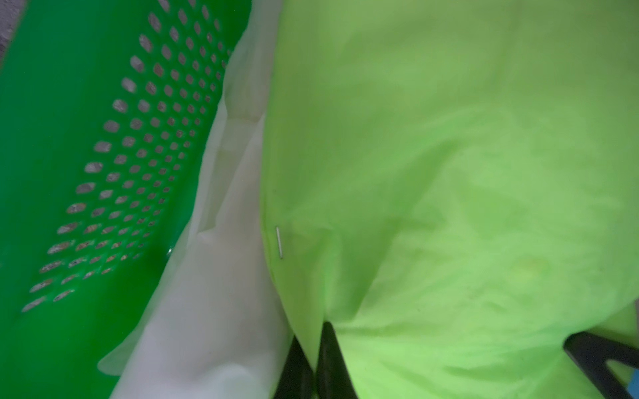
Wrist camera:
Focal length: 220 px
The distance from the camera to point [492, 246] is 10.1 cm.
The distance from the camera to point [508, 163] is 9.4 cm.
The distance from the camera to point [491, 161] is 9.4 cm.
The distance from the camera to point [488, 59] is 8.9 cm.
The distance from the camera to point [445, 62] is 8.8 cm.
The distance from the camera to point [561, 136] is 9.1 cm.
